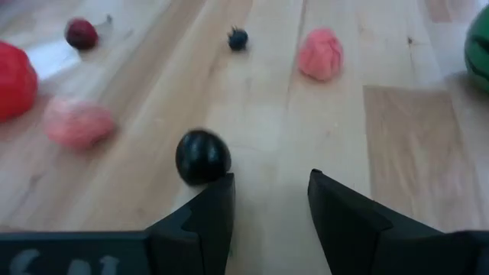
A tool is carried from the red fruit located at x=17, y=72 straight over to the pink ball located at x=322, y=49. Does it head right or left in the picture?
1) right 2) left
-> 1) right
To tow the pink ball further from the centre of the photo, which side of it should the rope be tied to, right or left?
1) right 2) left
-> 1) right
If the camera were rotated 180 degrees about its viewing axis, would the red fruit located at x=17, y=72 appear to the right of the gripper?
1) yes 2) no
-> 1) yes
